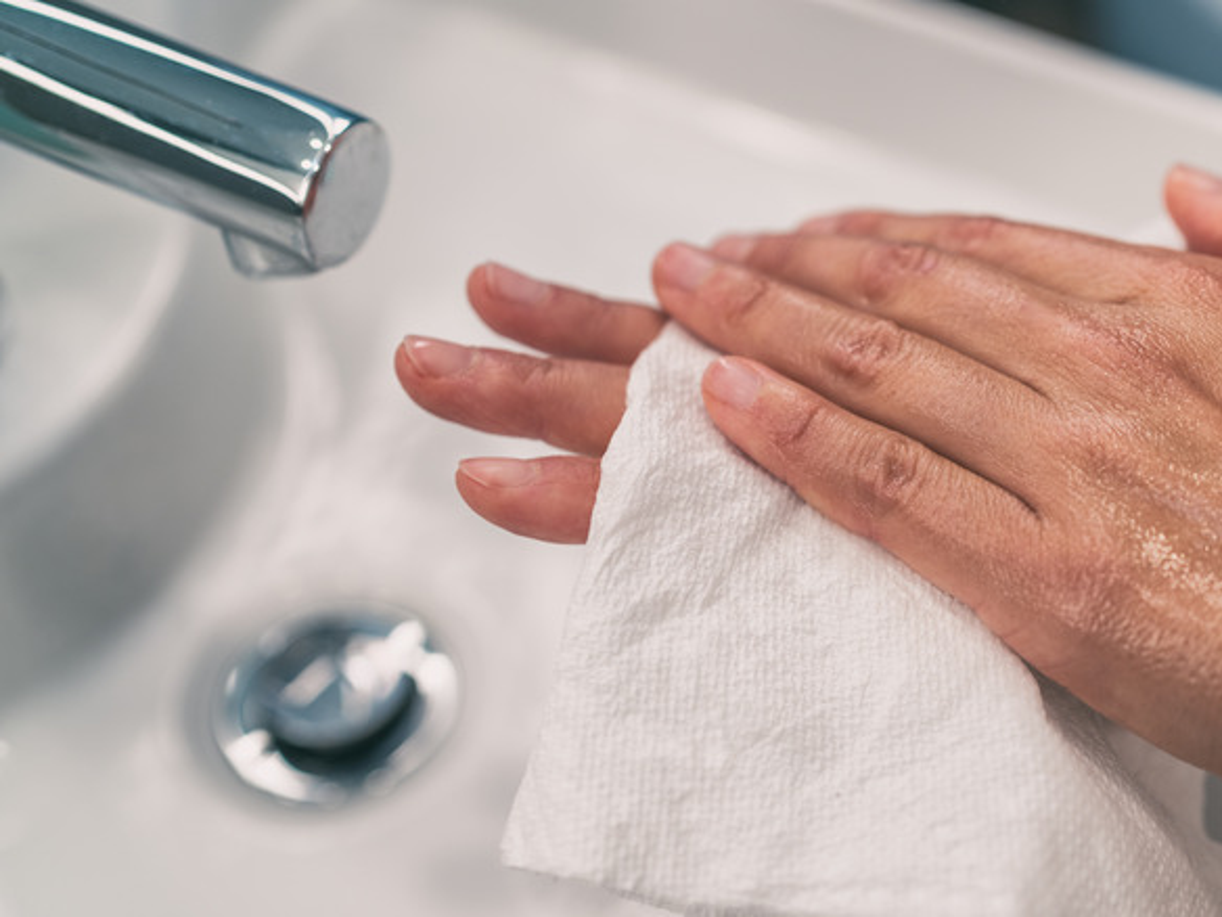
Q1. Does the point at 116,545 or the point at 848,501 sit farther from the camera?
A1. point at 116,545

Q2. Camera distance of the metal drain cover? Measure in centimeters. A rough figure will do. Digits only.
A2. 43

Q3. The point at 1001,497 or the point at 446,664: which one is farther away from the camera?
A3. point at 446,664

